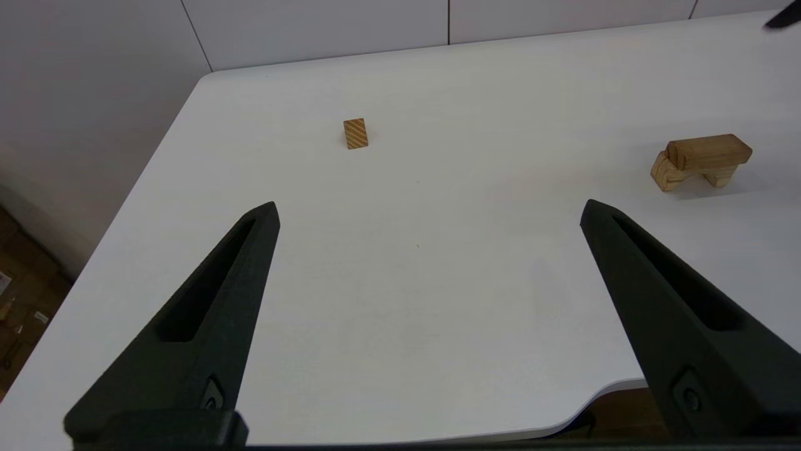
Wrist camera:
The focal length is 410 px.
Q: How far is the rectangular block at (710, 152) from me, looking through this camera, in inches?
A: About 14.3 inches from the camera.
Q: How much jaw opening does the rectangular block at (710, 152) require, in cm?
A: Looks like 3.1 centimeters.
